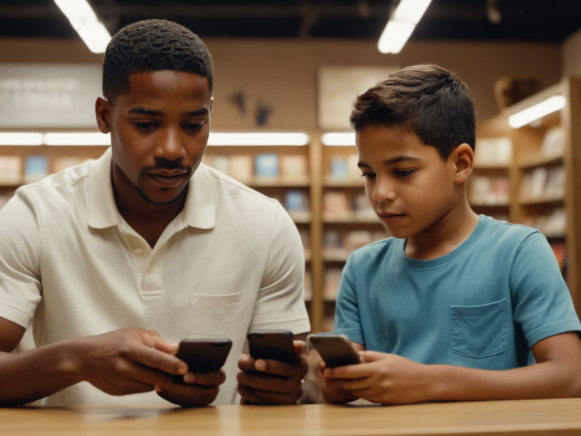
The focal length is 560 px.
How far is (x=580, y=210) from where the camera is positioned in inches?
187

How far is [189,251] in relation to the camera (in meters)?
1.44

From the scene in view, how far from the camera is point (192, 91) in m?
1.31

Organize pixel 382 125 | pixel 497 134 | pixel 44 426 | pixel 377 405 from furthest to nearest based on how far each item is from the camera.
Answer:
pixel 497 134
pixel 382 125
pixel 377 405
pixel 44 426

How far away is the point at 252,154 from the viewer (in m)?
6.16

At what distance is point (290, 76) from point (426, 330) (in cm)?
561

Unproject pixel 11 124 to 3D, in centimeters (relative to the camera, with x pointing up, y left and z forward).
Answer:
(105, 314, 618)

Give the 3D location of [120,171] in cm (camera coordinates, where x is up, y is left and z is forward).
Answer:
(12, 46, 148)

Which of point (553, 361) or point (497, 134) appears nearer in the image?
point (553, 361)

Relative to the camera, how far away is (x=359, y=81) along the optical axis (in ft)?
21.5

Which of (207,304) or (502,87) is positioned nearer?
(207,304)

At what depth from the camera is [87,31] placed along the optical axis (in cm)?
465

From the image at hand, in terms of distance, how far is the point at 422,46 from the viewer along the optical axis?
266 inches

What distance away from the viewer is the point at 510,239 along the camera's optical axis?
1277 mm

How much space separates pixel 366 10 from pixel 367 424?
5.78 m

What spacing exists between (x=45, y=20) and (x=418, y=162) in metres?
6.56

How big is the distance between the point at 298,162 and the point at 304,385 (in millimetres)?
4727

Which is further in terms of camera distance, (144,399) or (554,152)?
(554,152)

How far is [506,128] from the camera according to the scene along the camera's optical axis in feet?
20.0

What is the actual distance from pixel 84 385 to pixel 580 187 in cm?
450

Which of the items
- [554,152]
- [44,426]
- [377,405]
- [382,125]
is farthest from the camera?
[554,152]

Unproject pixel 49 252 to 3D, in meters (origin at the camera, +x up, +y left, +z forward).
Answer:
(-0.09, 0.59, 1.36)

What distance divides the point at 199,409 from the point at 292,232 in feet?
2.20
